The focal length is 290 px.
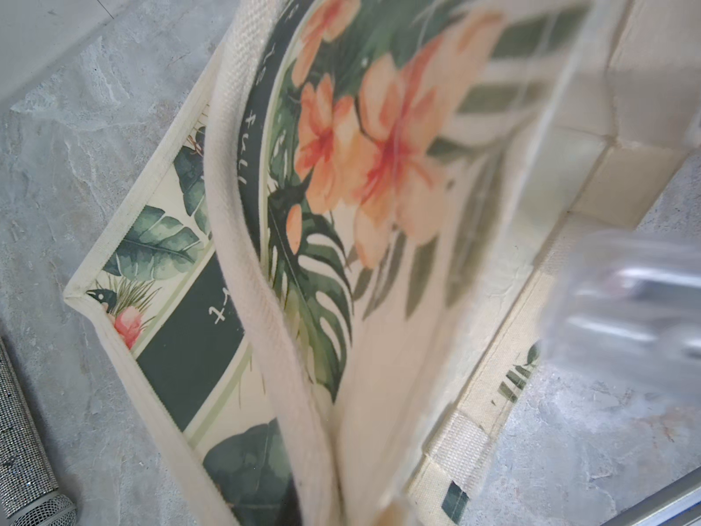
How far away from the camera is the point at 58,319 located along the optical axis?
0.312m

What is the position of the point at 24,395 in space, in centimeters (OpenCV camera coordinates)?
(-36.4, 13.8, 30.3)

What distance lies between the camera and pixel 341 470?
99 millimetres

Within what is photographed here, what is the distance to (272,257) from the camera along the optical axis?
14.5 cm

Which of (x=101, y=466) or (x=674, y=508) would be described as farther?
(x=101, y=466)

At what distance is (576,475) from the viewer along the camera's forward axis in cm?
26.0

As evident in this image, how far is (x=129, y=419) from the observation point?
0.291m

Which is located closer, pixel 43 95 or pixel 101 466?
pixel 101 466

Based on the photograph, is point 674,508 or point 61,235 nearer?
point 674,508

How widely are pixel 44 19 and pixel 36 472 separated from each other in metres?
0.500

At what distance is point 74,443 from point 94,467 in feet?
0.110

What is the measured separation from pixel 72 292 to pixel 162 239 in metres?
0.122

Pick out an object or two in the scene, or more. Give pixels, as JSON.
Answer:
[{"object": "canvas bag", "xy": [378, 182]}]

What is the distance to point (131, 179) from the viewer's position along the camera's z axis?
32.6 cm

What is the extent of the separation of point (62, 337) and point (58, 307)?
3.3cm

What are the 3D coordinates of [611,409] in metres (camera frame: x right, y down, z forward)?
(0.227, 0.120, 0.265)

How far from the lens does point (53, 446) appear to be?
0.293 metres

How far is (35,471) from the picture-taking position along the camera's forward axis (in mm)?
266
